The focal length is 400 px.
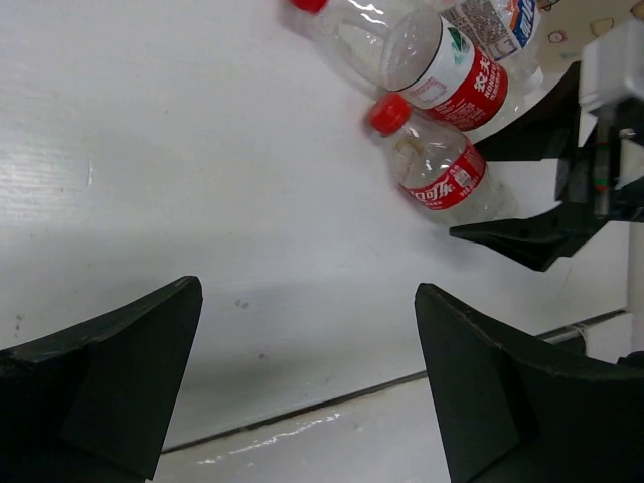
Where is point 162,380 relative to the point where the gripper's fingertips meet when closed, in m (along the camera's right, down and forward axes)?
(-0.041, 0.024, -0.033)

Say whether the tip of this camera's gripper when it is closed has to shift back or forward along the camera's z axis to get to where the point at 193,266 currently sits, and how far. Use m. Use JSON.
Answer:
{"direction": "forward", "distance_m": 0.088}

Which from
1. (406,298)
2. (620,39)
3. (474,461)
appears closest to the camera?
(474,461)

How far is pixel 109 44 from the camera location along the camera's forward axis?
20.9 cm

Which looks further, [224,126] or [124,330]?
[224,126]

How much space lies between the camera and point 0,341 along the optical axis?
18.6 centimetres

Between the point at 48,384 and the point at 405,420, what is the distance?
0.33 m

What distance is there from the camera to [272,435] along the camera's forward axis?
0.27 meters

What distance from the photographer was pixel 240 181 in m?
0.25

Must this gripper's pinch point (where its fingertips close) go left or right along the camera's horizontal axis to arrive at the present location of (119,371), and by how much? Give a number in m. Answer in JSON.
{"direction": "left", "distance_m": 0.042}

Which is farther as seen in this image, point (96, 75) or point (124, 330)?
point (96, 75)

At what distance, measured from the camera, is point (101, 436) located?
0.279ft

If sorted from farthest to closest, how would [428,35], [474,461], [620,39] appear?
[428,35]
[620,39]
[474,461]

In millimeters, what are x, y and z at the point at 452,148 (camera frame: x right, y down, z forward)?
(99, -74, 300)

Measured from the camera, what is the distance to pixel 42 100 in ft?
0.63

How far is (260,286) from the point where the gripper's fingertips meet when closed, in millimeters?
120

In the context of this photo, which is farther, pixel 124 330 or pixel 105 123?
pixel 105 123

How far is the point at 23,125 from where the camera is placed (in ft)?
0.62

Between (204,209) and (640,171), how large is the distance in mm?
256

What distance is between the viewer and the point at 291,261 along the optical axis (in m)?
0.28

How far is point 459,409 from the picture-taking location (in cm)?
10.2

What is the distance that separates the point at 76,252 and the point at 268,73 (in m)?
0.16

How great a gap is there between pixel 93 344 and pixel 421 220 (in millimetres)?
306

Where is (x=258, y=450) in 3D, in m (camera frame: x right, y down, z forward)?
(-0.043, 0.137, 0.262)

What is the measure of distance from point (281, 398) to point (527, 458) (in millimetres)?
225

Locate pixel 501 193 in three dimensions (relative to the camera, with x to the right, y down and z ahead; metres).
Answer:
(0.150, -0.043, 0.328)

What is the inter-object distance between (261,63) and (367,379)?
25.0 cm
